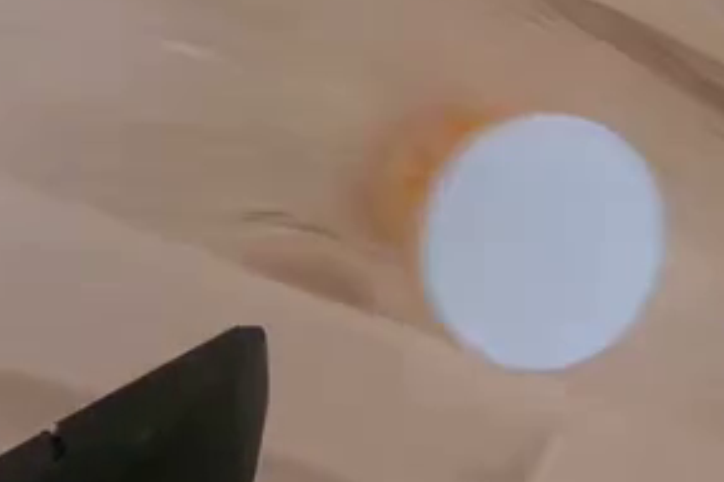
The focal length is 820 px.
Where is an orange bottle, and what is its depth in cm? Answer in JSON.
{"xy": [538, 238], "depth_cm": 13.8}
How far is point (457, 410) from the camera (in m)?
0.216
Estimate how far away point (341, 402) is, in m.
0.208
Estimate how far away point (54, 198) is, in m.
0.182
